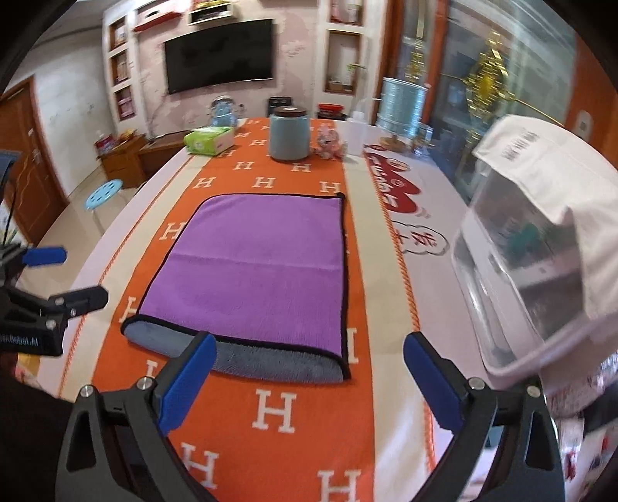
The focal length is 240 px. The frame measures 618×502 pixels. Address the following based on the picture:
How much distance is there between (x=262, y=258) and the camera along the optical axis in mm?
350

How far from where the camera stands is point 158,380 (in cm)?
6.5

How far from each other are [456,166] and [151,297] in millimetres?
853

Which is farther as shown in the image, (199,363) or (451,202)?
(451,202)

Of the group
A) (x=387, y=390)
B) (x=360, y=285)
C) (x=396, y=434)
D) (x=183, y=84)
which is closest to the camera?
(x=396, y=434)

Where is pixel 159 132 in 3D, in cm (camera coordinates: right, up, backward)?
(-169.3, 148.9, -193.6)

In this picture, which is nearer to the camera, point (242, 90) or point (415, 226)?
point (415, 226)

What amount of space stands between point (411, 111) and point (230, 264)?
68.1 cm

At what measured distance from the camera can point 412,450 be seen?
0.18 m

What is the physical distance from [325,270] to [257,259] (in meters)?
0.10

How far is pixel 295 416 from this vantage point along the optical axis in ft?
0.70

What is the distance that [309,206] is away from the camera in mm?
439

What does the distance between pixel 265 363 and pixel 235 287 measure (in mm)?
120

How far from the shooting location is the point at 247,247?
1.190 ft

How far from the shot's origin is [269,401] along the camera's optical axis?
0.731 feet

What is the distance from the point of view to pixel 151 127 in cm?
186.6

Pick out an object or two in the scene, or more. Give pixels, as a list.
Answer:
- white cloth [598, 238]

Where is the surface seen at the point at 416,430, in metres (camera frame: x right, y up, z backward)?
(0.119, -0.186, -0.199)
